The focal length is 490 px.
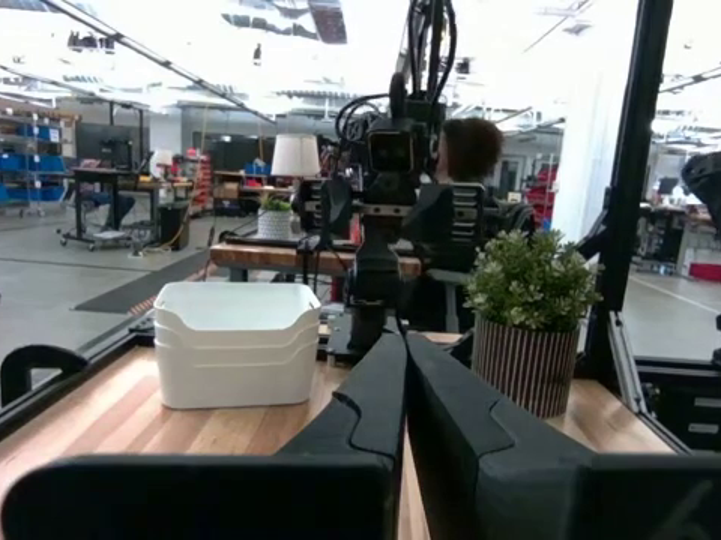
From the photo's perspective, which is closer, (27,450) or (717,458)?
(717,458)

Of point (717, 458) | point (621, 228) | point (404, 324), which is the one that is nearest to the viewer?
point (717, 458)

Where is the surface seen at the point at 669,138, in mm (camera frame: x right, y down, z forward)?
(2982, -1268, 4626)

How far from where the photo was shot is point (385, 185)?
0.526m

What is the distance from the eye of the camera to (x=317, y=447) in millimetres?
58

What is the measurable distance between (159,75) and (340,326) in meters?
5.151

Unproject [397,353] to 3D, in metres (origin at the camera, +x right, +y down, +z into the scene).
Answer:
(0.007, 0.016, 0.093)

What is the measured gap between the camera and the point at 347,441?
6.0 centimetres

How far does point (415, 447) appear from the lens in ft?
0.301

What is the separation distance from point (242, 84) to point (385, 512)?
5.509 meters

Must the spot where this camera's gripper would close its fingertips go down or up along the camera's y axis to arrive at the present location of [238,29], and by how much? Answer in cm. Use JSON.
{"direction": "up", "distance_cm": 243.5}

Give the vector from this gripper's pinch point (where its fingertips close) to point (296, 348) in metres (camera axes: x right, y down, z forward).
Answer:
(-0.088, 0.074, 0.474)

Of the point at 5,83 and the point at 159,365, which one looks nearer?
the point at 159,365

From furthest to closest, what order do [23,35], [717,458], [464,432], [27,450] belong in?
[23,35]
[27,450]
[464,432]
[717,458]

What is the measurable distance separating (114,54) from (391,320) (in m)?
5.406

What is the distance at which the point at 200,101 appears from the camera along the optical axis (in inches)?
203.65

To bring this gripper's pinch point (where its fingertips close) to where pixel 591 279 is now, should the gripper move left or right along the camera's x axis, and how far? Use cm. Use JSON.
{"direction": "right", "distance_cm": 27.9}

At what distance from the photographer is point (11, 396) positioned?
2.033 ft

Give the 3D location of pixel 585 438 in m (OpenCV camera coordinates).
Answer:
(0.270, 0.203, 0.577)

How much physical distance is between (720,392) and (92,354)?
953 millimetres

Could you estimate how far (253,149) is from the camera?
5.339 m

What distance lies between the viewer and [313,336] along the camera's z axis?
599 mm

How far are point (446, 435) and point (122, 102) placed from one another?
5970 mm

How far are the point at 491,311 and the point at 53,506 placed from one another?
0.618m

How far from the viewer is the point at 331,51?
493.3 cm

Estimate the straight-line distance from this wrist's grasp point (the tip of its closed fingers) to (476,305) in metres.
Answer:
0.550
